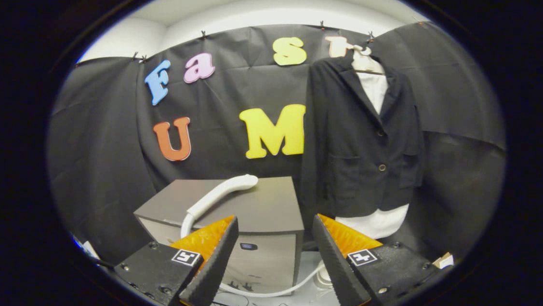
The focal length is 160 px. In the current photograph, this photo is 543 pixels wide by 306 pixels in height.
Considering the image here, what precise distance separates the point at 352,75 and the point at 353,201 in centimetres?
46.5

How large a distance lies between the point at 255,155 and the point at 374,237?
0.766m

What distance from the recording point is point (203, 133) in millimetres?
872

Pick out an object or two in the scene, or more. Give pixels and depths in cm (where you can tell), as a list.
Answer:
- grey box-shaped cabinet [259,208]: 40.1 cm
- white shirt [375,90]: 37.9 cm
- white steamer handle [223,191]: 41.0 cm
- dark jacket [361,140]: 41.0 cm
- white hose [274,295]

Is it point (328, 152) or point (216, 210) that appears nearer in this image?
point (216, 210)

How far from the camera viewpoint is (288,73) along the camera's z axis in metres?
0.751

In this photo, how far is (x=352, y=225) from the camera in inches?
17.47

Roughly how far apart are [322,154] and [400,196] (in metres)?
0.358

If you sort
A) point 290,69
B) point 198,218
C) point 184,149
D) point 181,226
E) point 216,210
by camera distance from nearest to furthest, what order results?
point 181,226
point 198,218
point 216,210
point 290,69
point 184,149

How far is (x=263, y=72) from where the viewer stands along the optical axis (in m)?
0.755

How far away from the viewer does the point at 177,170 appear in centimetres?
95.0

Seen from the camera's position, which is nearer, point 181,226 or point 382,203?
point 181,226

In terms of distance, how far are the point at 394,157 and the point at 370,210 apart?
223 millimetres

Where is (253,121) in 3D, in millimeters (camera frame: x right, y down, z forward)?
(-97, -193, 823)

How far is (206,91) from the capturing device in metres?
0.797

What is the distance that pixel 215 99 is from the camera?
803 millimetres

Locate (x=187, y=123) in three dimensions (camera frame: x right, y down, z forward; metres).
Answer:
(-0.526, -0.215, 0.856)

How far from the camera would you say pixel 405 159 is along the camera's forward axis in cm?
38.8
